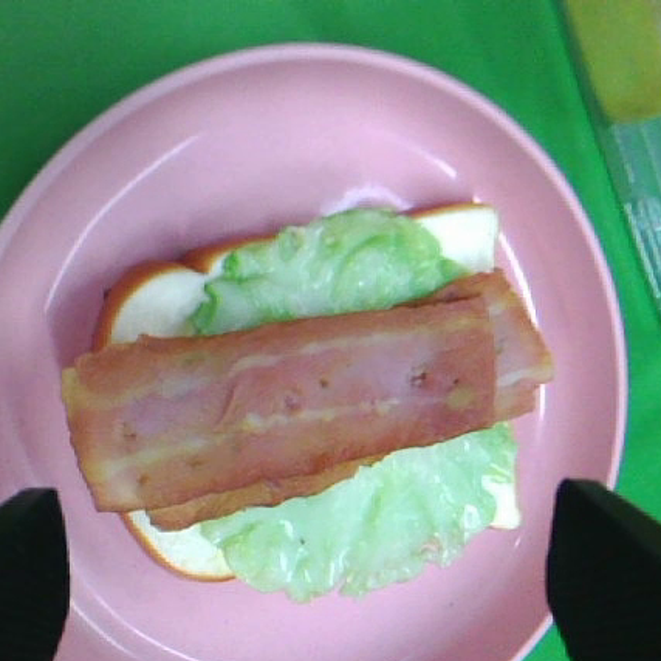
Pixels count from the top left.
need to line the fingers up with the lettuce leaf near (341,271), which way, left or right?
Relative to the end effector, the lettuce leaf near (341,271) falls on the right.
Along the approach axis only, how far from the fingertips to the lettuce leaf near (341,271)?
Depth-wise, along the approach, the lettuce leaf near (341,271) lies in front of the fingers by 11.3 centimeters.
